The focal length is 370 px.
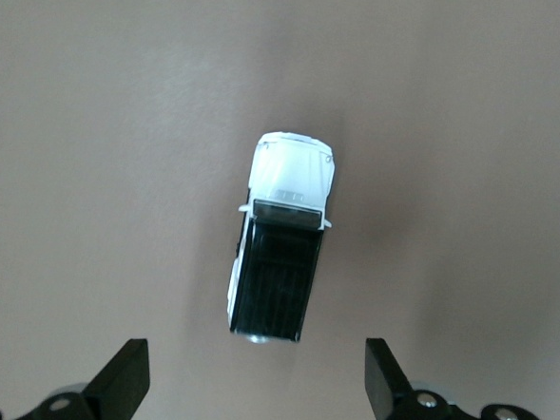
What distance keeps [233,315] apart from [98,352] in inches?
4.50

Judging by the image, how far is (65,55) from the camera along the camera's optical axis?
22.6 centimetres

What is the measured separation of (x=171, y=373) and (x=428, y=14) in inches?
11.87

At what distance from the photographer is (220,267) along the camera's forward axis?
0.255 metres

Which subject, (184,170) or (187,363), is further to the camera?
(187,363)

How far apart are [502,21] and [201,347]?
30.2 centimetres

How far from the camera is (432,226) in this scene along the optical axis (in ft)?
0.850

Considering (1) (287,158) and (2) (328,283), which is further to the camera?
(2) (328,283)

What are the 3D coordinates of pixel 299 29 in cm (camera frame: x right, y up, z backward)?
(1.2, 11.4, -23.2)

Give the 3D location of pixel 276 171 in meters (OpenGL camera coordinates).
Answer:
(-0.002, 0.024, -0.225)

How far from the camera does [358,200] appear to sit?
0.831ft

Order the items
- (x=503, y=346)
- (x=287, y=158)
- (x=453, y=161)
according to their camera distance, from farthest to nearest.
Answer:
(x=503, y=346), (x=453, y=161), (x=287, y=158)

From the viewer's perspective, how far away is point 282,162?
0.738 ft

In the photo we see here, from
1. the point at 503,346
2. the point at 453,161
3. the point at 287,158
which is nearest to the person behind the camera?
the point at 287,158

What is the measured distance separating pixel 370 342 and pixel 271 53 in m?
0.181

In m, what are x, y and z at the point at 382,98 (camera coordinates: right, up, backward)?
(0.068, 0.074, -0.242)

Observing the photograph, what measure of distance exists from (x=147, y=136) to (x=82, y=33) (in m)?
0.072

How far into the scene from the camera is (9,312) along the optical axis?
0.820ft

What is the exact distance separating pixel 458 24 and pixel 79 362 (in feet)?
1.136

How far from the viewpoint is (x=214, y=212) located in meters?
0.248

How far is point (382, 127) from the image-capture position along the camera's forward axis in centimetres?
24.6

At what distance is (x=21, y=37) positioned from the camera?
22.3 cm
